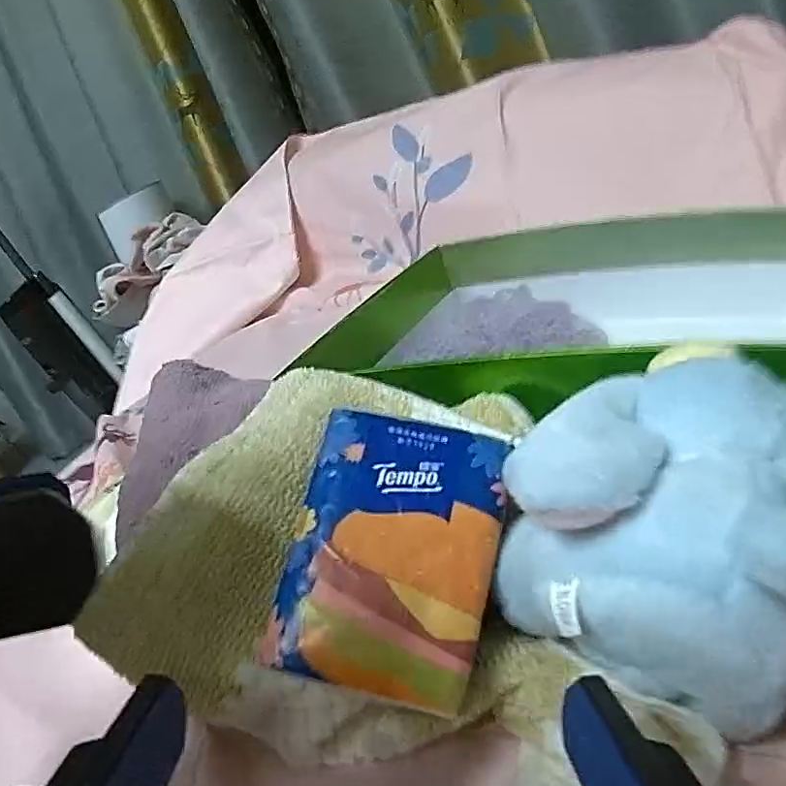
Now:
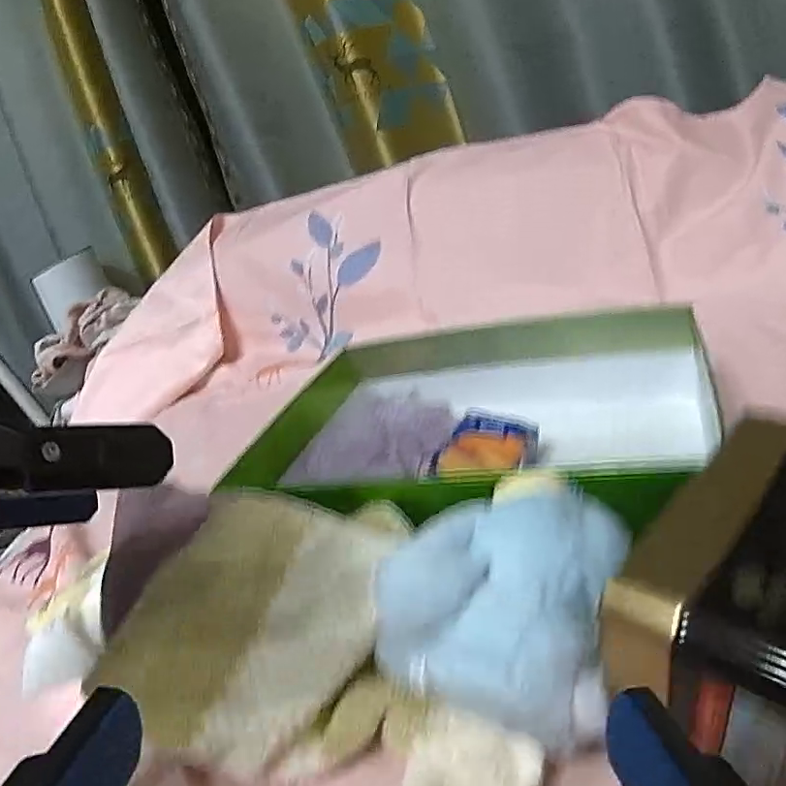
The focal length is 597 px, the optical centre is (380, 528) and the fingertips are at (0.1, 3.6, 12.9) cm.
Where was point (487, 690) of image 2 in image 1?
[679, 623]
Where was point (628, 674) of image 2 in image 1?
out of view
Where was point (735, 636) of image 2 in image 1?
out of view
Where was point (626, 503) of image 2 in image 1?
out of view
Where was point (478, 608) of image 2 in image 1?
[658, 504]
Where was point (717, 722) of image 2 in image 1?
out of view
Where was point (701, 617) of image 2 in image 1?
out of view
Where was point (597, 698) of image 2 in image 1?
out of view
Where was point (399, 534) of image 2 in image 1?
[519, 427]
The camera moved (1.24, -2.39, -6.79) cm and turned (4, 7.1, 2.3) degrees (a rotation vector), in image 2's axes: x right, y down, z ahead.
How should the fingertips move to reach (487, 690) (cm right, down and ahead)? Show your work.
In image 1: (679, 623)
Lens distortion: too large to triangulate
Depth by eye ≈ 17.6 cm
Right of the camera ≈ 3.3 cm
Down from the camera ≈ 5.0 cm
From the fingertips = (right, down, depth) - fingertips = (3.3, 5.0, 17.6) - (0.1, 3.6, 12.9) = (3.2, 1.4, 4.7) cm
Is that point where the fingertips would close? no
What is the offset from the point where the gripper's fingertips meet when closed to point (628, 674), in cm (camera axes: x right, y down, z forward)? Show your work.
In image 1: out of view, so can't triangulate
Depth by eye ≈ 15.8 cm
Right of the camera ≈ 7.1 cm
Down from the camera ≈ 4.2 cm
From the fingertips = (right, down, depth) - fingertips = (7.1, 4.2, 15.8) - (0.1, 3.6, 12.9) = (7.0, 0.6, 2.9) cm
Is that point where the fingertips would close? no
